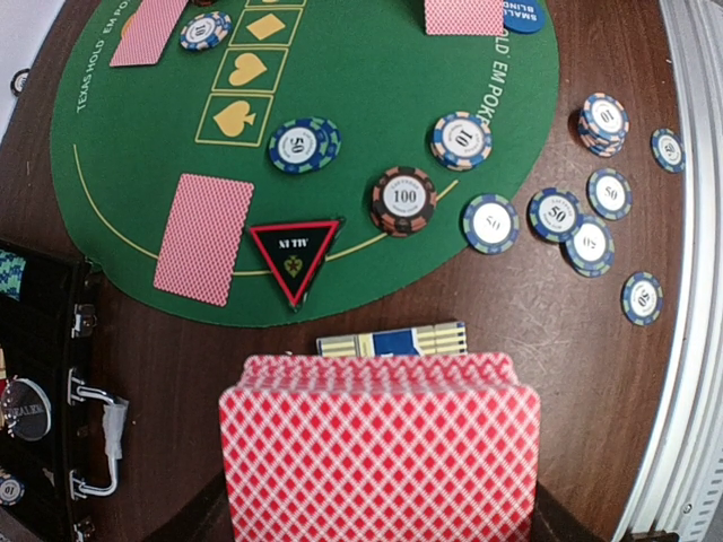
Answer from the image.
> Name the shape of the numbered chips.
Round, flat discs
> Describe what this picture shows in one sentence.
A green Texas Hold'em mat lies on a dark wooden surface with poker chips, red-patterned cards and a black case around it, while more red-patterned cards are held up close to the camera.
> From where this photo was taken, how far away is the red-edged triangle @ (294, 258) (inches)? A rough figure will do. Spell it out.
Nine inches.
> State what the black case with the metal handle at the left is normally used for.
It is used for storing and carrying a set of poker gear.
